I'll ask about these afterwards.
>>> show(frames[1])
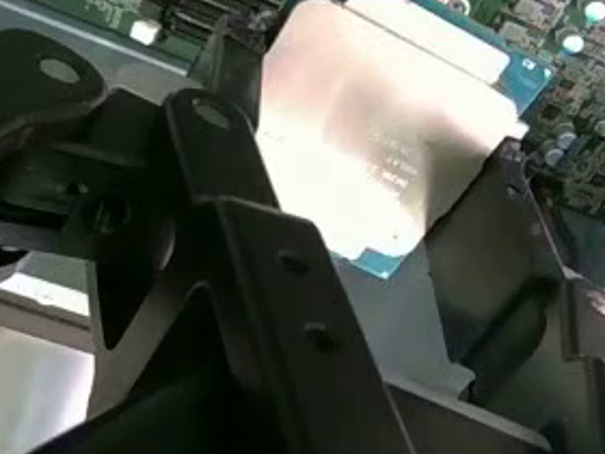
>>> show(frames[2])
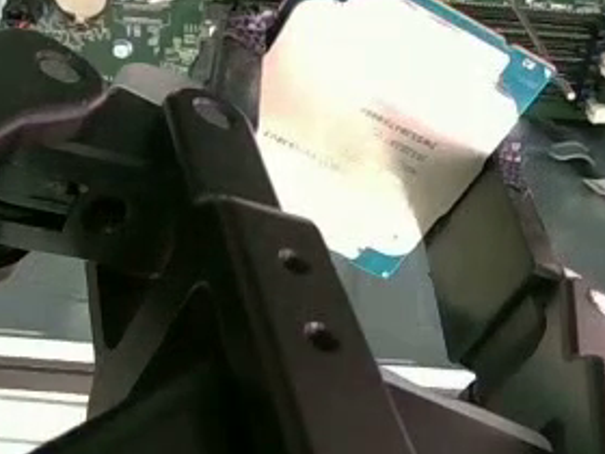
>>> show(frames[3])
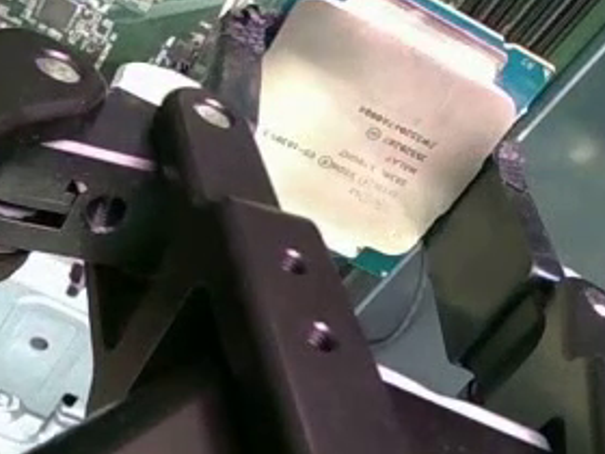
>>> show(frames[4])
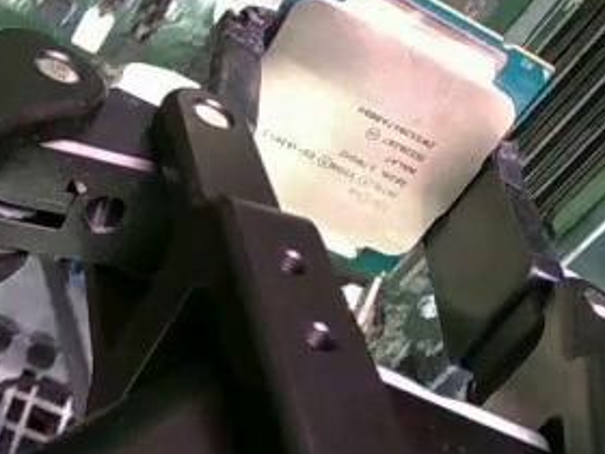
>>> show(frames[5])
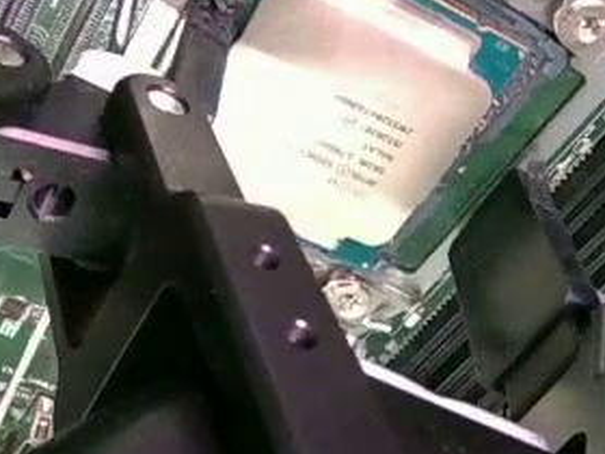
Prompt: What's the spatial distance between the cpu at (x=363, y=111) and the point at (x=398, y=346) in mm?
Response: Around 63 millimeters, point to point.

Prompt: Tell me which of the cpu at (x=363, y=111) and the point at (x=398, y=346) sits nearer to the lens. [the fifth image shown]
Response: Looks like the cpu at (x=363, y=111).

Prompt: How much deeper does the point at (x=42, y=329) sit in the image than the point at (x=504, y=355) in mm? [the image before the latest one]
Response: Approximately 177 millimeters.

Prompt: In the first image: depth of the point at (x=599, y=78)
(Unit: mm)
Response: Close to 337 millimeters.

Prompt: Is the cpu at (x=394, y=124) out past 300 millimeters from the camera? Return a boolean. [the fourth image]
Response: False

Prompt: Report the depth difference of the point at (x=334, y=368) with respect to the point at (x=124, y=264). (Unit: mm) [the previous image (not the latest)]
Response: Roughly -35 millimeters.

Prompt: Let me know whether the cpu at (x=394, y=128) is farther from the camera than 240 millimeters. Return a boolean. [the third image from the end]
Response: False

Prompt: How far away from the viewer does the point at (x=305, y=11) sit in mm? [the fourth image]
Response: I'd estimate 137 millimeters.

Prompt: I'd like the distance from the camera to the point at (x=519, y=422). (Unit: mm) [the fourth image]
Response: Roughly 110 millimeters.

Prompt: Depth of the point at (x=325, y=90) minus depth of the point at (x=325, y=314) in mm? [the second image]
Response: Around 60 millimeters deeper.

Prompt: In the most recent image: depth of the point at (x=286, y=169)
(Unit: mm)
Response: 150 millimeters or so.

